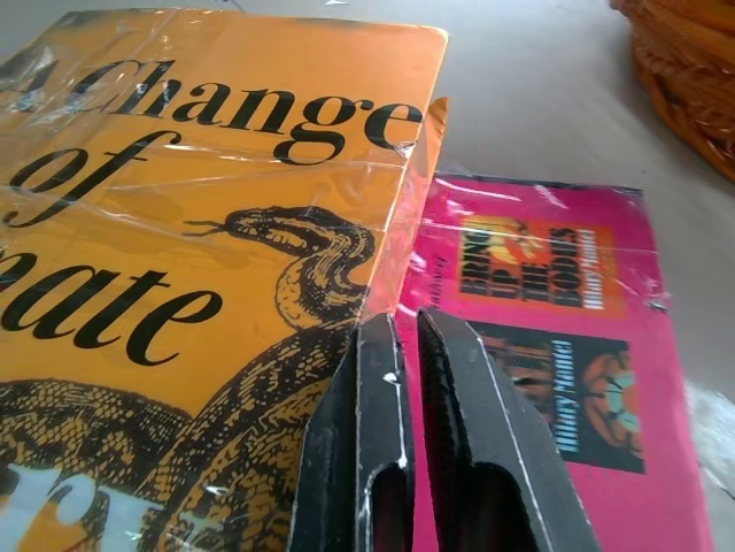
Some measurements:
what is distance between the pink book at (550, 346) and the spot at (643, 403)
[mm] 29 mm
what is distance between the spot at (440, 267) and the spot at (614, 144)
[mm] 113 mm
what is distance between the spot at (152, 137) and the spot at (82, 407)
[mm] 88 mm
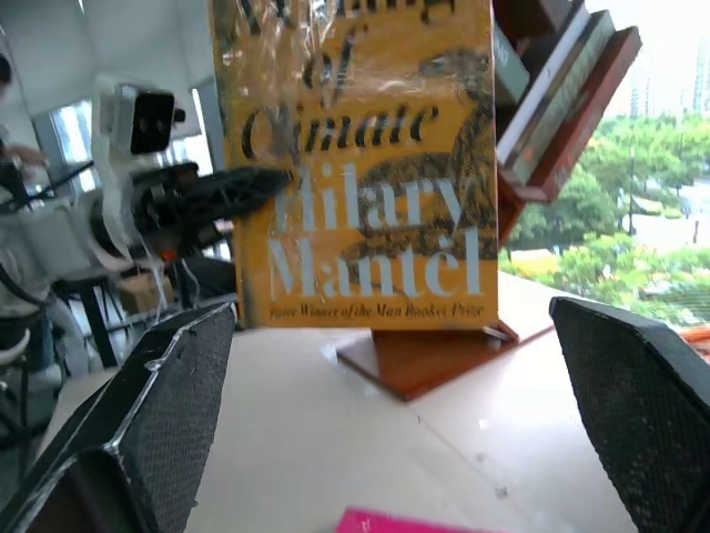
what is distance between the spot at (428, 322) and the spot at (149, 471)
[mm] 212 mm
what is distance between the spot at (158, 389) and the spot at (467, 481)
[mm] 350 mm
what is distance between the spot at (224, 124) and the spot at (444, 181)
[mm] 140 mm
